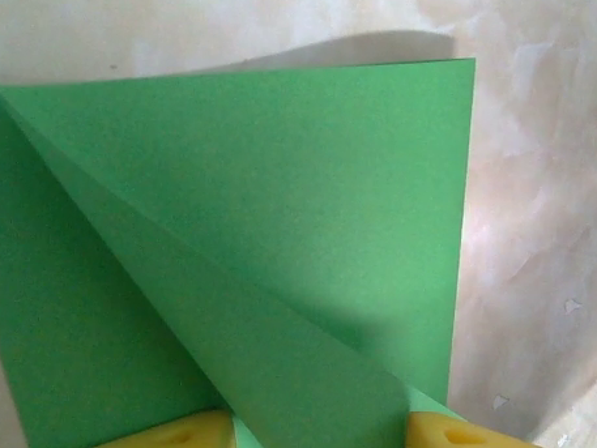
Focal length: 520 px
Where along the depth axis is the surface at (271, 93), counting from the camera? It's 8.2 cm away.
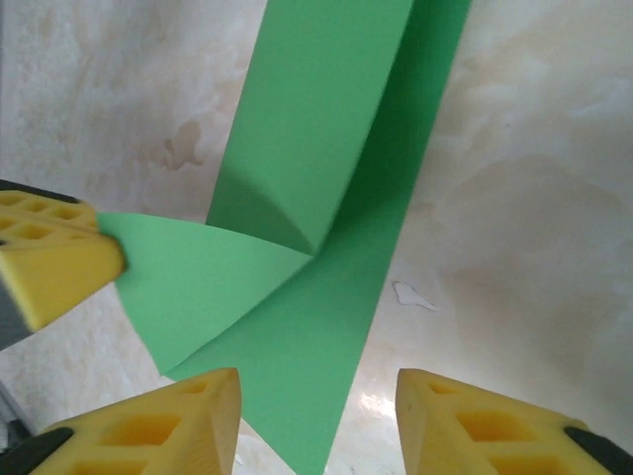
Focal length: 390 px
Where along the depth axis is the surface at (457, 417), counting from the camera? It's 6.9 cm away.
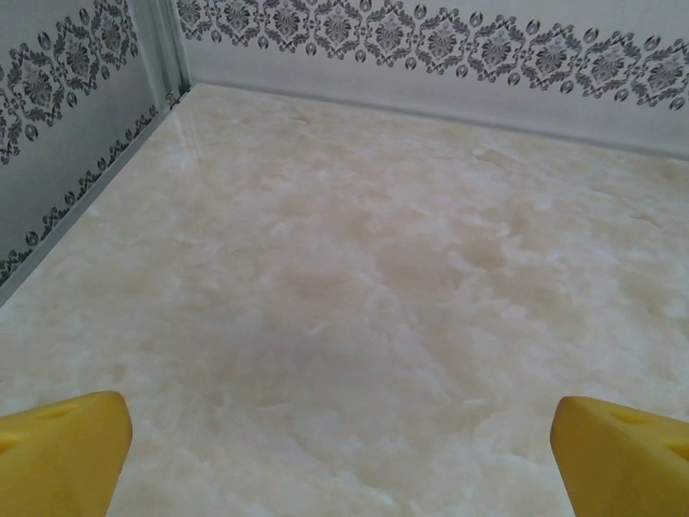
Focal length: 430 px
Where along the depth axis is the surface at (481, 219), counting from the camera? It's 39.2 cm away.
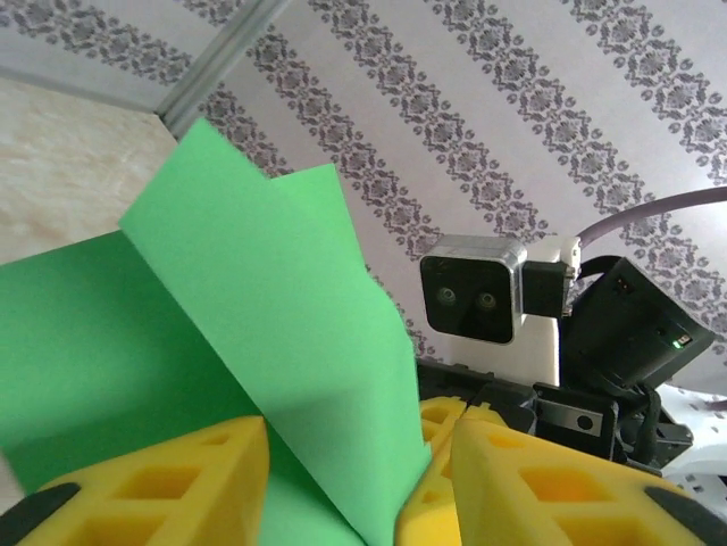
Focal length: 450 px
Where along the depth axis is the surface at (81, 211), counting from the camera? It's 47.2 cm away.
